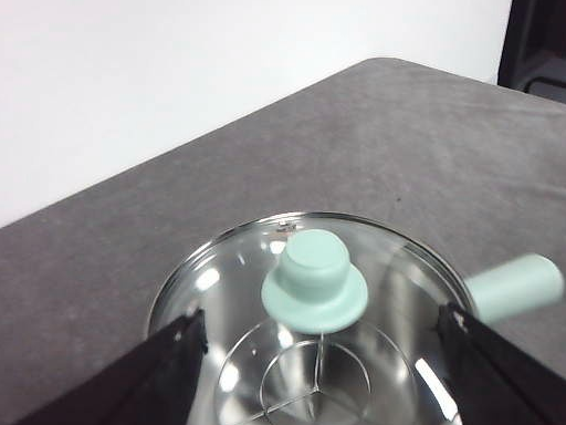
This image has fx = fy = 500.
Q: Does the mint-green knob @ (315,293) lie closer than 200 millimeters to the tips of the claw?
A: yep
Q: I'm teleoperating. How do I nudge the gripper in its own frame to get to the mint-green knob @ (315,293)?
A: left 4 millimeters; down 43 millimeters; forward 85 millimeters
